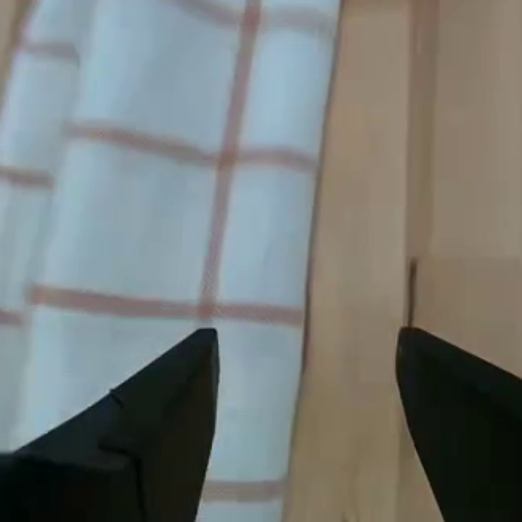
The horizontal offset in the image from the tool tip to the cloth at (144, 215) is 6.1 centimetres to the left.
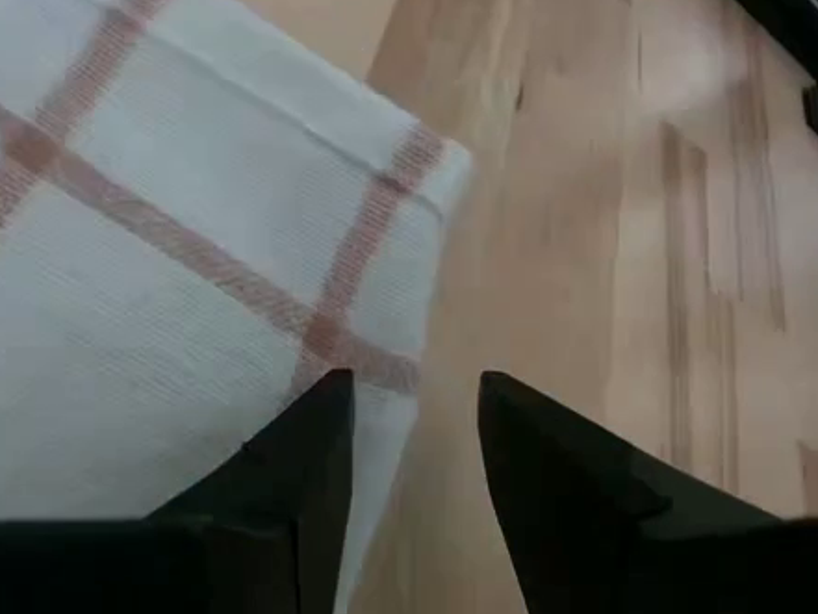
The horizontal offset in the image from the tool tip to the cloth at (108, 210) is 5.7 centimetres to the left.
